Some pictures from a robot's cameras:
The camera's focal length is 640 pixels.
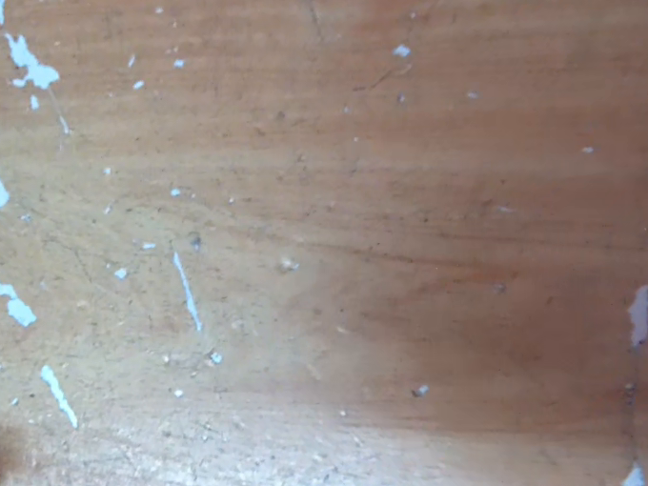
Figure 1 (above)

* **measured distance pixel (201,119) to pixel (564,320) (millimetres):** 97
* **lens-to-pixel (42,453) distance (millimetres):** 179
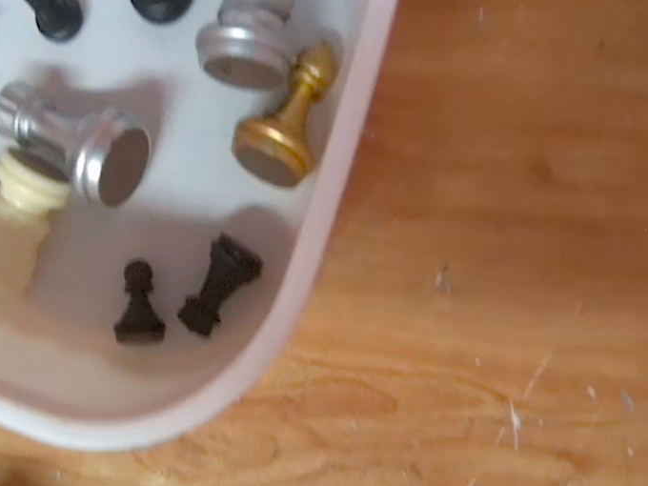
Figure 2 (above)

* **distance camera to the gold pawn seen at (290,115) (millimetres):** 188
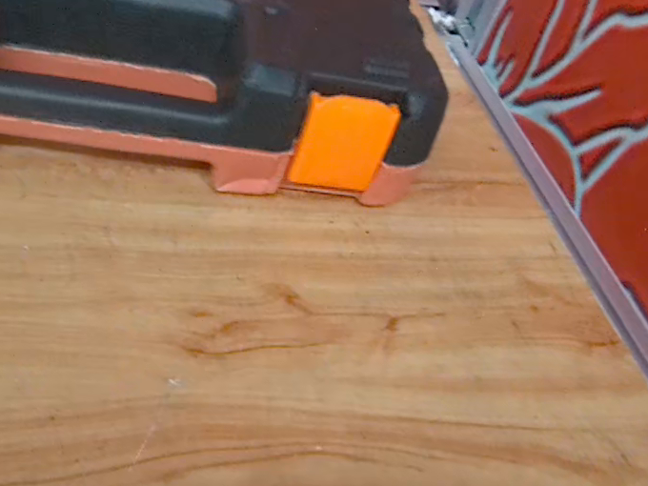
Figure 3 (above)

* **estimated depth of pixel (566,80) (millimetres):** 431
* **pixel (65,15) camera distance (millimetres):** 247
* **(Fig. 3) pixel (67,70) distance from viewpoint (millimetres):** 255
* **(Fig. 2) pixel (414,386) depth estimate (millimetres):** 197
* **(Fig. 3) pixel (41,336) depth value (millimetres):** 199
